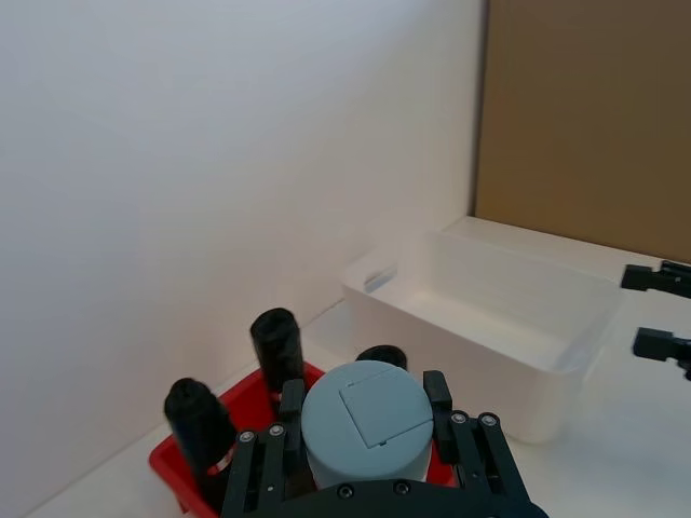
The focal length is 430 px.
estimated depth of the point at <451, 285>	64.8 centimetres
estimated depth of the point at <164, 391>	49.2 centimetres
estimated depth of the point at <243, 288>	54.1 centimetres
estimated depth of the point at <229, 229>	50.3 centimetres
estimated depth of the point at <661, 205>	70.3 centimetres
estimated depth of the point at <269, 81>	49.4 centimetres
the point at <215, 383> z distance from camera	54.8 centimetres
